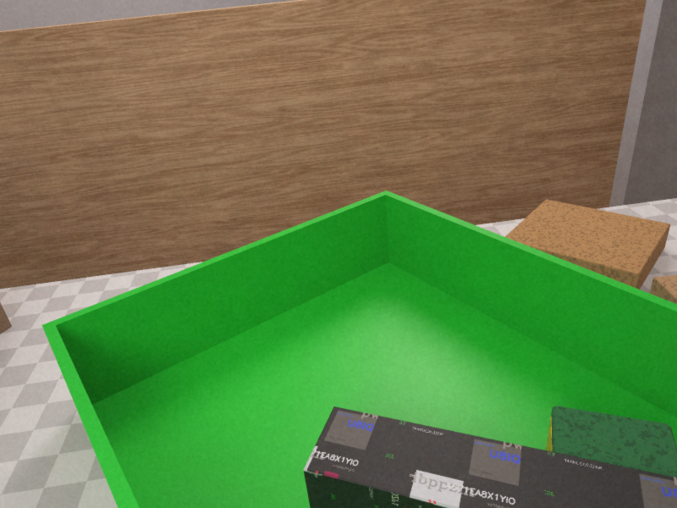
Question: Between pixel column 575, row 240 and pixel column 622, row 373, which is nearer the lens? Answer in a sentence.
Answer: That's pixel column 622, row 373.

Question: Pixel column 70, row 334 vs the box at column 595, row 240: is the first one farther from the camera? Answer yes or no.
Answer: No

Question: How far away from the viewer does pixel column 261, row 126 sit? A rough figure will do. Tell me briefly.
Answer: About 759 millimetres from the camera.

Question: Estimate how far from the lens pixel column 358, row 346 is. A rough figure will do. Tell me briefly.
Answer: Roughly 408 millimetres.

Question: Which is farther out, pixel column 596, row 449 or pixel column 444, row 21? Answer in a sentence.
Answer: I'd go with pixel column 444, row 21.

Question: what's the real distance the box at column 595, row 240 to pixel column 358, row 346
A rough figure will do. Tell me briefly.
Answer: Close to 242 millimetres.

